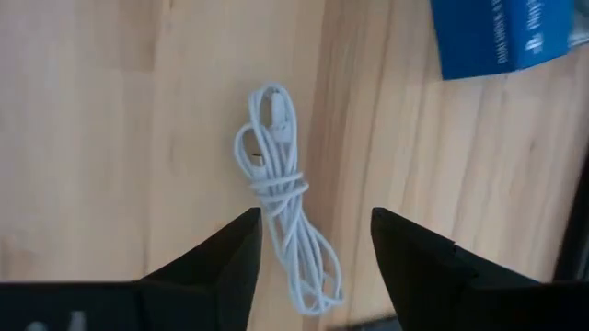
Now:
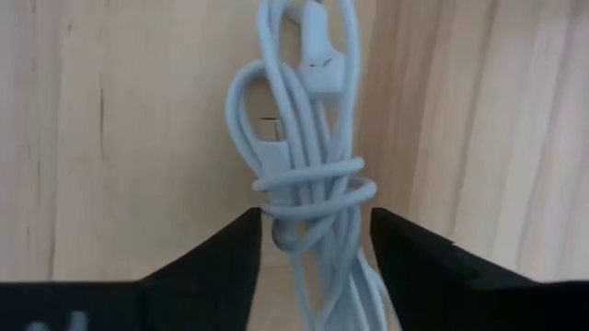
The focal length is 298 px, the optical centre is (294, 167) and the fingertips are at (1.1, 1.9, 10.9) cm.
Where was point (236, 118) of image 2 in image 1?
[239, 154]
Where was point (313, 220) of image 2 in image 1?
[279, 202]
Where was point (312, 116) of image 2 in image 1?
[277, 153]
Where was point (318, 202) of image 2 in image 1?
[281, 194]
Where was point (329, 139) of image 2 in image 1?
[285, 162]
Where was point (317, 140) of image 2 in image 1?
[279, 164]
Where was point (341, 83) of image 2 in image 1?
[290, 137]
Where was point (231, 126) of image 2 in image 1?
[237, 158]
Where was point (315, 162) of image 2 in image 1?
[278, 175]
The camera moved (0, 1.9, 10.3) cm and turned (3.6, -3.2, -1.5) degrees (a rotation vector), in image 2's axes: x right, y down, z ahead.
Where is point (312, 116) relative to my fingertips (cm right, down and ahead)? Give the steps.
Same point in image 1: (277, 153)
Lens distortion: small
Without the rotation = (277, 153) rotated by (-3.6, 3.2, 1.5) degrees = (294, 172)
Parallax in y = 172 − 116 = 56 px
Pixels from centre = 172 − 167 = 5 px
Depth = (focal length × move down − pixels from centre × move ahead) / parallax = (298 × 1.9 − 5 × 10.3) / 56 = (566.2 − 51.5) / 56 = 514.7 / 56 = 9.2 cm
Right of the camera = (x − centre x) × depth / focal length = (312 − 294) × 9.2 / 298 = 0.6 cm
Down from the camera = (y − centre y) × depth / focal length = (116 − 167) × 9.2 / 298 = -1.6 cm
From the fingertips = (right, down, depth) − fingertips = (0.6, -1.6, 9.2) − (1.1, 1.9, 10.9) = (-0.5, -3.5, -1.7) cm
If I closed now, would that point be between the fingertips? no
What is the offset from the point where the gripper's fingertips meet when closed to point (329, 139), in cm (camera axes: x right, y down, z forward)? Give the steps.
Same point in image 1: (285, 162)
Lens distortion: small
Without the rotation = (285, 162) rotated by (-3.6, 3.2, 1.5) degrees = (302, 181)
Parallax in y = 181 − 139 = 42 px
Pixels from centre = 181 − 167 = 14 px
Depth = (focal length × move down − pixels from centre × move ahead) / parallax = (298 × 1.9 − 14 × 10.3) / 42 = (566.2 − 144.2) / 42 = 422 / 42 = 10.0 cm
Right of the camera = (x − centre x) × depth / focal length = (329 − 294) × 10.0 / 298 = 1.2 cm
Down from the camera = (y − centre y) × depth / focal length = (139 − 167) × 10.0 / 298 = -0.9 cm
From the fingertips = (right, down, depth) − fingertips = (1.2, -0.9, 10.0) − (1.1, 1.9, 10.9) = (0.1, -2.8, -0.9) cm
If I closed now, would that point be between the fingertips? no
